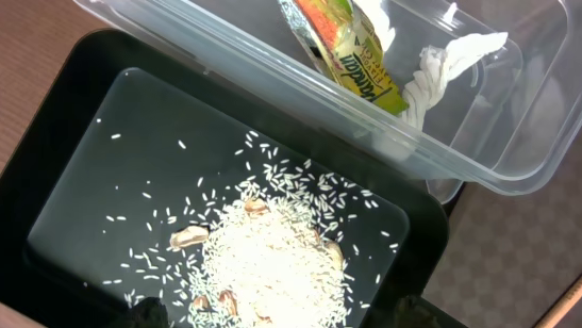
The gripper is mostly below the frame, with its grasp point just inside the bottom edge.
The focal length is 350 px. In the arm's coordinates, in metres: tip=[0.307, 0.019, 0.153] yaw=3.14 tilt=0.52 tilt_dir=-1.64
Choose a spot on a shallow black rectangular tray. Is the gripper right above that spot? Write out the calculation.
Shallow black rectangular tray: at (27, 280)
Spot straight below the gripper: (269, 251)
Offset right in the picture ~ -0.174 m
Offset up in the picture ~ -0.022 m
Picture right, in the arm's axes = (cos(yaw), sin(yaw)) = (cos(3.14), sin(3.14)) = (-1.000, 0.002)
Picture up, in the arm's axes = (-sin(yaw), cos(yaw)) = (-0.002, -1.000)
Move = offset right * picture right + offset up * picture up = -0.174 * (-1.000, 0.002) + (-0.022) * (-0.002, -1.000) = (0.174, 0.022) m
Goal = tip + move = (0.307, 0.019) + (0.174, 0.022) = (0.481, 0.041) m
Distance to move = sqrt(0.174**2 + 0.022**2) = 0.175 m
Lined up (within 0.02 m)? 0.175 >= 0.02, so no
